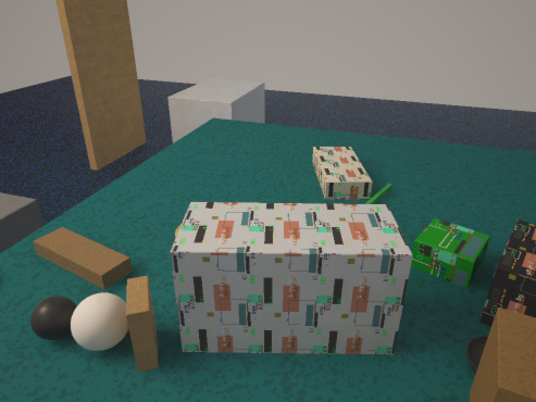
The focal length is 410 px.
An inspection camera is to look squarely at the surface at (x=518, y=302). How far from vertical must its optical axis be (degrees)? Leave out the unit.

90

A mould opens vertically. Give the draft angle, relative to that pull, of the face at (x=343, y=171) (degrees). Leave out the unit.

90

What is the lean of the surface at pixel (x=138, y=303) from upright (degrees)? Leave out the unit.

90

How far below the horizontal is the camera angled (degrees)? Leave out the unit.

28

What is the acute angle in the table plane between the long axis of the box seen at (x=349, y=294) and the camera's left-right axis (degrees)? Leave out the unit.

1

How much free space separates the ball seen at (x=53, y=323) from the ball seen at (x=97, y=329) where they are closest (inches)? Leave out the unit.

0.2

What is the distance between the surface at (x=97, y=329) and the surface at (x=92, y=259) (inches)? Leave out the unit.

7.0

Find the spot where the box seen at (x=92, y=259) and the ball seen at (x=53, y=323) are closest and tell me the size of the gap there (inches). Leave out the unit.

2.4

